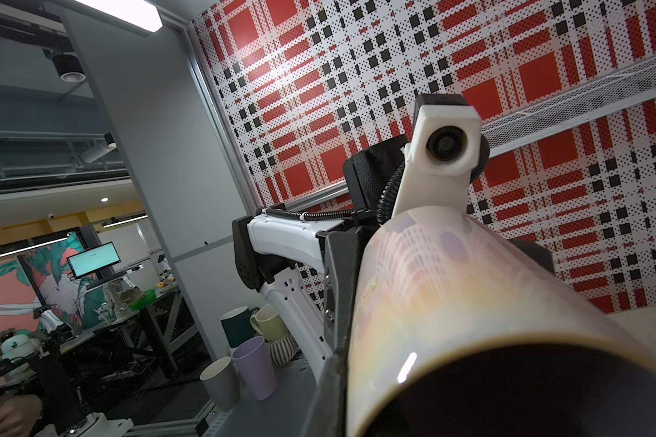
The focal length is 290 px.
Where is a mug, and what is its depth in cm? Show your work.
Pixel: (266, 321)
Edges: (259, 310), (278, 339)
Apparent size = √((278 − 259)² + (339 − 310)²) = 35 px
Real size ≈ 10.7 cm
Depth = focal length × real size / apparent size = 290 × 10.7 / 35 = 88.7 cm
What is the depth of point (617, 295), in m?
0.646
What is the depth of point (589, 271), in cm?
65.0
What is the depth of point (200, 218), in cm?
89.1
